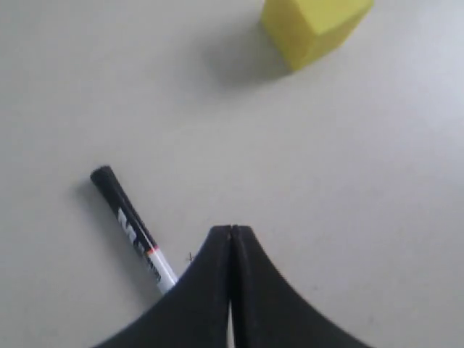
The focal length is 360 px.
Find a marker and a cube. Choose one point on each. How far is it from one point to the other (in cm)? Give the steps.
Marker: pixel (134, 228), depth ~ 27.1 cm
Cube: pixel (313, 25), depth ~ 27.1 cm
Gap across the image ~ 20.5 cm
Depth gap = 27.1 - 27.1 = 0.0 cm
Straight-line distance = sqrt(gap across the image**2 + depth gap**2) = sqrt(20.5**2 + 0.0**2) = 20.5 cm
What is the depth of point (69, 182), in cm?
28.3
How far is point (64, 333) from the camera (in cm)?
26.0
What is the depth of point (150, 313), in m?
0.07
